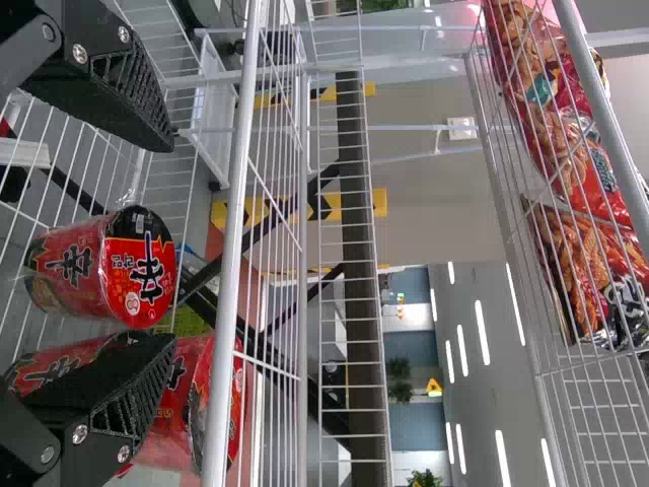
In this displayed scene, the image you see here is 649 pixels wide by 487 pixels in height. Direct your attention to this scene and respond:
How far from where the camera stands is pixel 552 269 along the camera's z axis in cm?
41.8

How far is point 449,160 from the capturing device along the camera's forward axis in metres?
1.718

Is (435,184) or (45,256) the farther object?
(435,184)

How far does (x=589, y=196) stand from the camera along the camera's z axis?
15.99 inches

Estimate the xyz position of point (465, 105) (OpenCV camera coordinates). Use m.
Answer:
(0.625, -0.623, 1.816)

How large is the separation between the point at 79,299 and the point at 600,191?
1.826ft

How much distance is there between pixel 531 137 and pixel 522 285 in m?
0.174

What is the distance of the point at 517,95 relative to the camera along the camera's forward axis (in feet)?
1.528

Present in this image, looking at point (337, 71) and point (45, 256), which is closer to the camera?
point (45, 256)

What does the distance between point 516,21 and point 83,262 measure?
58.3 cm

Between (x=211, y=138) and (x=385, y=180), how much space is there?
30.21 inches

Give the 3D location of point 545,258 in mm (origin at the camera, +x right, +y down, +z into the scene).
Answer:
(229, 18, 420)

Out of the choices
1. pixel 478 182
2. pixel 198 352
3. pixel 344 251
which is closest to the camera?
pixel 198 352

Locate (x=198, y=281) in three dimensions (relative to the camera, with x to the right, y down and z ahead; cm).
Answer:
(-23.5, 7.3, 71.9)

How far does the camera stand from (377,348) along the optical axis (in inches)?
19.60

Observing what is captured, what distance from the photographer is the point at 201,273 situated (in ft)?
2.370

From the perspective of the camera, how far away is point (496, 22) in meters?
0.511

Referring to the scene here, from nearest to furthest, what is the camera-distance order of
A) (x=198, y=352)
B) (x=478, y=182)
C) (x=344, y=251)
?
1. (x=198, y=352)
2. (x=344, y=251)
3. (x=478, y=182)

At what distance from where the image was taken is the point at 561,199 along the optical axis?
1.357ft

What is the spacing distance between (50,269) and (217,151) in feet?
4.511

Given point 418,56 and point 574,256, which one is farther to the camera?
point 418,56

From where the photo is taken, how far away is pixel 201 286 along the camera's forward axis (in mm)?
730

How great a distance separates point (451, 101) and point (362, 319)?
161.3 centimetres
